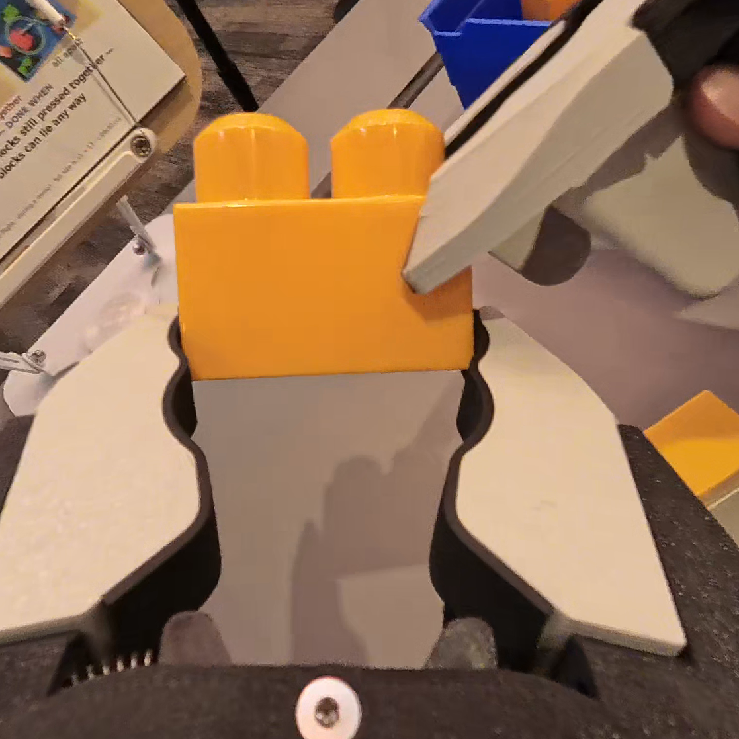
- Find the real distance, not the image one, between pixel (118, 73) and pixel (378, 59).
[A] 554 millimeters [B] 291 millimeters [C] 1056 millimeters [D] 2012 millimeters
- [B] 291 millimeters
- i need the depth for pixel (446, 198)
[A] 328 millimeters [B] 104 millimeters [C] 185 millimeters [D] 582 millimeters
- [B] 104 millimeters
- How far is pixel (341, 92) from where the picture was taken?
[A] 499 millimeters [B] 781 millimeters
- [A] 499 millimeters
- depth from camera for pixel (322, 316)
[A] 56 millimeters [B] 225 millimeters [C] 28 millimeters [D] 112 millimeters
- [D] 112 millimeters
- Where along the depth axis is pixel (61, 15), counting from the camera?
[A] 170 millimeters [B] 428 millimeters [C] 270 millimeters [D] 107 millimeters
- [C] 270 millimeters
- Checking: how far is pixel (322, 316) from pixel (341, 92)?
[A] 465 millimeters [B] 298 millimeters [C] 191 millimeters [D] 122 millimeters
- [A] 465 millimeters
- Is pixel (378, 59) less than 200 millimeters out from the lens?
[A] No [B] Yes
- [A] No
